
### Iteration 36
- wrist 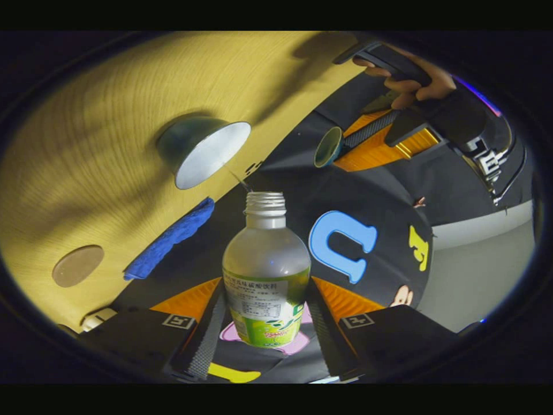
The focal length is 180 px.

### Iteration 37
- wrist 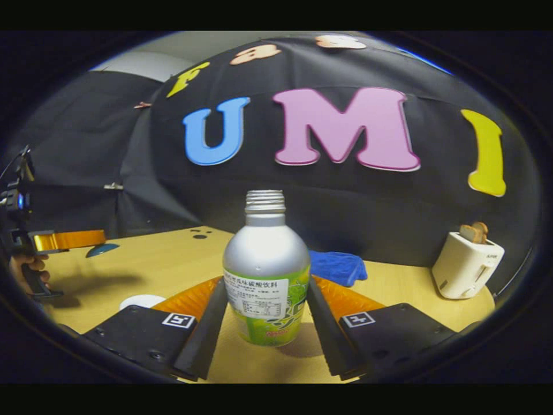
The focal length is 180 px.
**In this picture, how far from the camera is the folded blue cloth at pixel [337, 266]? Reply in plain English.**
The distance from the camera to the folded blue cloth at pixel [337, 266] is 39.8 cm.

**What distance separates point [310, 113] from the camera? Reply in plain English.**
The image puts point [310, 113] at a depth of 38.6 cm.

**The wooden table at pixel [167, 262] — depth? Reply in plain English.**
The depth at the wooden table at pixel [167, 262] is 35.9 cm.

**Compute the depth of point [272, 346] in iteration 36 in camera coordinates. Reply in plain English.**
The distance from the camera to point [272, 346] in iteration 36 is 10.2 cm.

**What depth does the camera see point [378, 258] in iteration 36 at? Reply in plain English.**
The distance between the camera and point [378, 258] in iteration 36 comes out to 62.4 cm.

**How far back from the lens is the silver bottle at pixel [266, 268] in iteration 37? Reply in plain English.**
The distance between the lens and the silver bottle at pixel [266, 268] in iteration 37 is 10.1 cm.

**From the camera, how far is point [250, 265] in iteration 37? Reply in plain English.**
From where the picture was taken, point [250, 265] in iteration 37 is about 10.2 cm away.

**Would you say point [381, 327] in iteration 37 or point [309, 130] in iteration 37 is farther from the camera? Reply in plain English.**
Given point [381, 327] in iteration 37 and point [309, 130] in iteration 37, the farther one from the lens is point [309, 130] in iteration 37.

